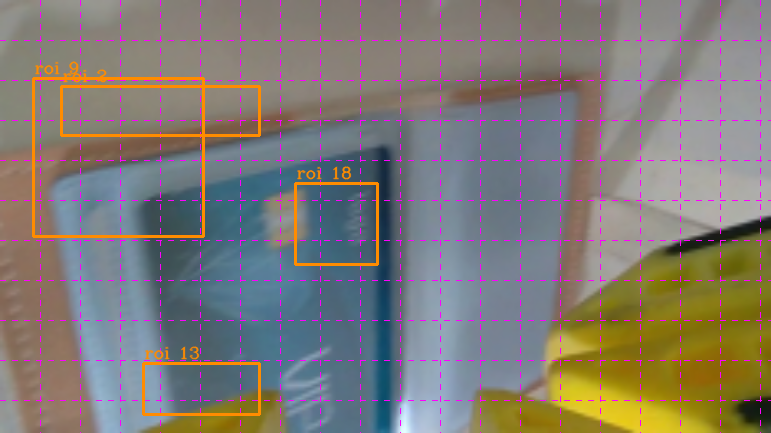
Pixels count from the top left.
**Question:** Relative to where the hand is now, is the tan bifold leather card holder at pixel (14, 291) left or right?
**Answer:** Left

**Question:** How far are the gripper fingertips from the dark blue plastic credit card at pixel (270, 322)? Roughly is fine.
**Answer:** 37 millimeters

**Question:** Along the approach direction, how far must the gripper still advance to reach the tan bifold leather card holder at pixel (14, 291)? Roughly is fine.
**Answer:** 15 millimeters

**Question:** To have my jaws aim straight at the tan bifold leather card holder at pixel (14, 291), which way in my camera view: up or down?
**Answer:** Up

